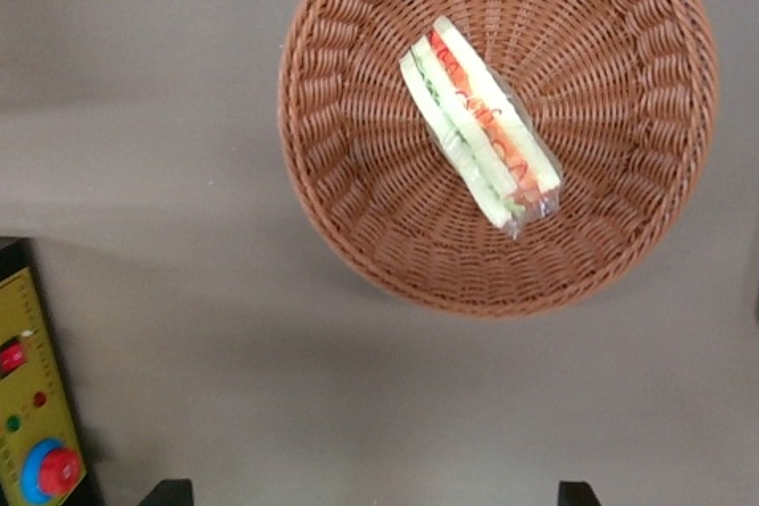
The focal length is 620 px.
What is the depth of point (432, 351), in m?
0.558
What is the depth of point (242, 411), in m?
0.600
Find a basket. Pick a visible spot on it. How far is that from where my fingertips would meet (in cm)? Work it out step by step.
Where the fingertips would meet: at (380, 489), depth ~ 16.3 cm
Basket: at (361, 207), depth ~ 48.1 cm
Ahead = object depth - fingertip depth = 48.1 - 16.3 = 31.8 cm
Right of the fingertips ~ -3.9 cm
Down from the fingertips ~ -11.9 cm
Total distance = sqrt(ahead**2 + right**2 + down**2) = sqrt(31.8**2 + (-3.9)**2 + (-11.9)**2) = 34.2 cm
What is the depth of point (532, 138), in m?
0.365
